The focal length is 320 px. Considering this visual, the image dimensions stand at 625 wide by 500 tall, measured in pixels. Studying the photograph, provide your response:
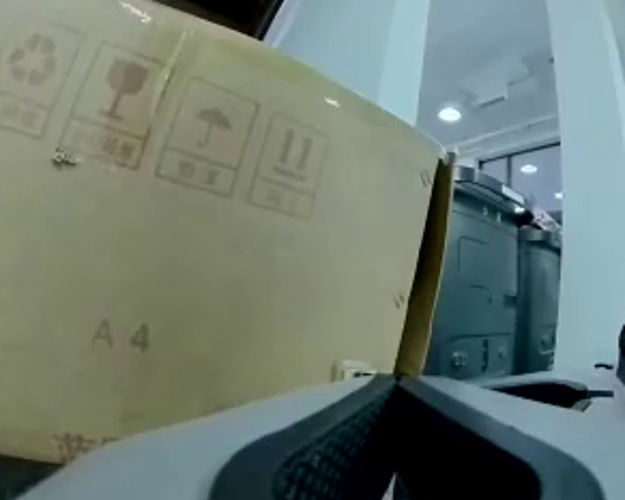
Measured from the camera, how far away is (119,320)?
0.636ft

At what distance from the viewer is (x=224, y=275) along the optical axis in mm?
220

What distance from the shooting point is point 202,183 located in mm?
206

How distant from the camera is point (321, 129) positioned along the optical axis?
0.237m

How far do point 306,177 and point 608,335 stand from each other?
3.462 feet

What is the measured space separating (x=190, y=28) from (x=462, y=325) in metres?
0.792

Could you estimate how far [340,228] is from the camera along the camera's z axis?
25.7 cm

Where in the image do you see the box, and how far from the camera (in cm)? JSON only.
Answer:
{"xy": [106, 258], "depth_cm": 18.7}

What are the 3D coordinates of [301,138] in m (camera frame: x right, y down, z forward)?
(-0.010, -0.081, 0.231)

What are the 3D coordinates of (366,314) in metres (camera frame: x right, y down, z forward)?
(0.046, 0.057, 0.282)

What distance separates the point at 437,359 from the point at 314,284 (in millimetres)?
584

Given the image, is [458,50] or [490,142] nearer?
[458,50]

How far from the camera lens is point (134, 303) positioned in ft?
0.646

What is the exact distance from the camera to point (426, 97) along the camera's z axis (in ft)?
17.973

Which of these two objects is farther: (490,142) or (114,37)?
(490,142)

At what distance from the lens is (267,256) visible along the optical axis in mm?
232

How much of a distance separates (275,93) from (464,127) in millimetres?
6674

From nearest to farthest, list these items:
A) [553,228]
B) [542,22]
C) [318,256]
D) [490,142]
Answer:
[318,256] → [553,228] → [542,22] → [490,142]
